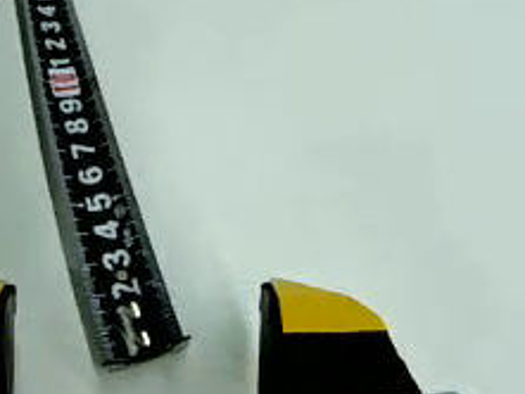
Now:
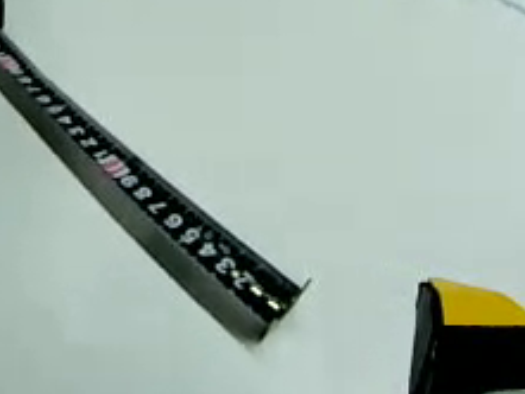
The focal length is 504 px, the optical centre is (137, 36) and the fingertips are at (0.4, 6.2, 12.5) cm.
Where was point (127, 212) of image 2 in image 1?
[49, 143]
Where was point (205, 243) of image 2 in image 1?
[110, 219]
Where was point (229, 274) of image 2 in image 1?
[114, 273]
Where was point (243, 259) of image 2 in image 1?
[140, 263]
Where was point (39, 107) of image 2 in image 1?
out of view
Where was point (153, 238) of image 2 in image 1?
[57, 187]
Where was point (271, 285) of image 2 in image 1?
[154, 313]
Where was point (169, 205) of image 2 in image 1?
[97, 153]
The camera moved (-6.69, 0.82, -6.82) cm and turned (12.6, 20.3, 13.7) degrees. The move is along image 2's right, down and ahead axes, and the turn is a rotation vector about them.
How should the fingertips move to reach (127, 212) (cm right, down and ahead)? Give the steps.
Match in image 1: (49, 143)
Lens distortion: small
Without the rotation = (49, 143) rotated by (-12.6, -20.3, -13.7) degrees = (-121, 338)
Shift in x = -121 − 127 = -248 px
Pixels from centre = -121 − 137 = -258 px
Depth = (focal length × move right − pixels from centre × move ahead) / shift = (504 × (-6.69) − (-258) × (-6.82)) / (-248) = (-3371.76 − 1759.56) / (-248) = -5131.32 / (-248) = 20.7 cm
Right of the camera ≈ -0.5 cm
Down from the camera ≈ 7.6 cm
From the fingertips = (right, down, depth) − fingertips = (-0.5, 7.6, 20.7) − (0.4, 6.2, 12.5) = (-0.9, 1.4, 8.2) cm
Between the fingers? no
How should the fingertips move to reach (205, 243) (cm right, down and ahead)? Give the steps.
Match in image 1: (110, 219)
Lens distortion: noticeable, but triangulation still works here
Without the rotation = (110, 219) rotated by (-12.6, -20.3, -13.7) degrees = (-24, 404)
Shift in x = -24 − 205 = -229 px
Pixels from centre = -24 − 137 = -161 px
Depth = (focal length × move right − pixels from centre × move ahead) / shift = (504 × (-6.69) − (-161) × (-6.82)) / (-229) = (-3371.76 − 1098.02) / (-229) = -4469.78 / (-229) = 19.5 cm
Right of the camera ≈ 2.8 cm
Down from the camera ≈ 8.6 cm
From the fingertips = (right, down, depth) − fingertips = (2.8, 8.6, 19.5) − (0.4, 6.2, 12.5) = (2.4, 2.4, 7.0) cm
Between the fingers? no
